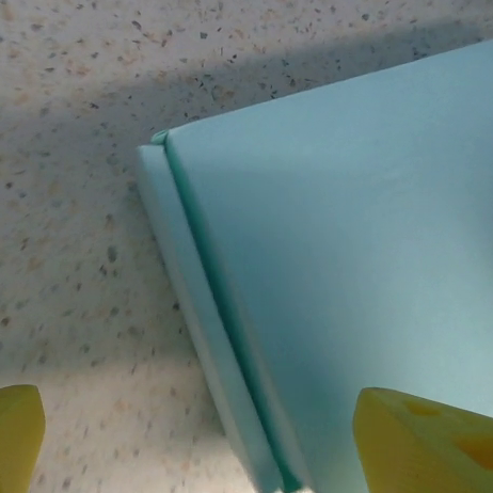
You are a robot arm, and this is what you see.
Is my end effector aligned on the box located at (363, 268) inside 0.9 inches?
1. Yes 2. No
2
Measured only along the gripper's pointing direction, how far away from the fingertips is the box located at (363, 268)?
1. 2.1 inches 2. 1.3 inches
2
